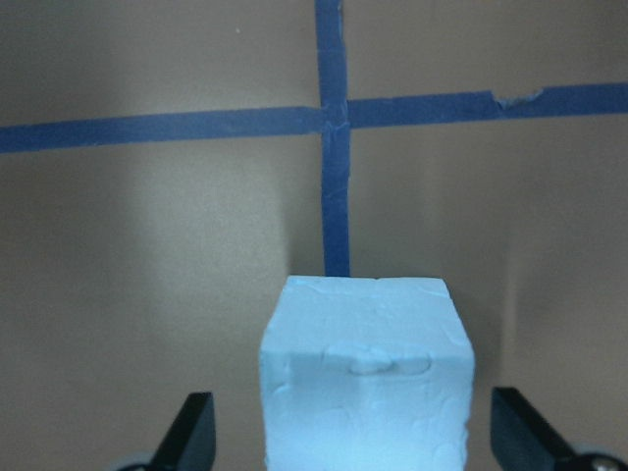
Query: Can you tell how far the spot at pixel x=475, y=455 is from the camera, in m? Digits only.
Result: 0.20
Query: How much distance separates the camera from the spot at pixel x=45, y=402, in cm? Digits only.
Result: 22
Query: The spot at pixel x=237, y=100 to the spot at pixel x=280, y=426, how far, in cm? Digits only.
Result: 11
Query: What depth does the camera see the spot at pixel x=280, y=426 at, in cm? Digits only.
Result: 13
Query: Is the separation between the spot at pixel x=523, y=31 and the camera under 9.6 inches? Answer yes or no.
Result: yes
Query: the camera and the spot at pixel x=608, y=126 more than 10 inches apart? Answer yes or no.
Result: no
